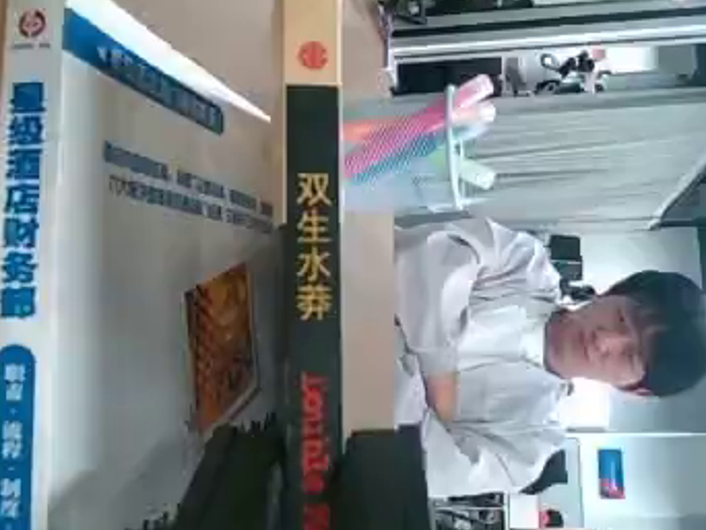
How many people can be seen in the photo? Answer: There is one person in the photo.
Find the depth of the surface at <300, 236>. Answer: About 5.3 inches.
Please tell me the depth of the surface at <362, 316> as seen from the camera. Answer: Close to 27.2 inches.
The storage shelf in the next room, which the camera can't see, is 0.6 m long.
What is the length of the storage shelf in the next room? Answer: 0.6 m
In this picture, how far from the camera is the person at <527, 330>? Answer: About 52.6 inches from the camera.
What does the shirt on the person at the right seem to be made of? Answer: The shirt seems to be made of fabric.
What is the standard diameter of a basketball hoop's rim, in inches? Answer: A standard basketball rim is 18 inches in diameter.
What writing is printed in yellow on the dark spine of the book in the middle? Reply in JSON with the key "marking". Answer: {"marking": "双生水莽"}
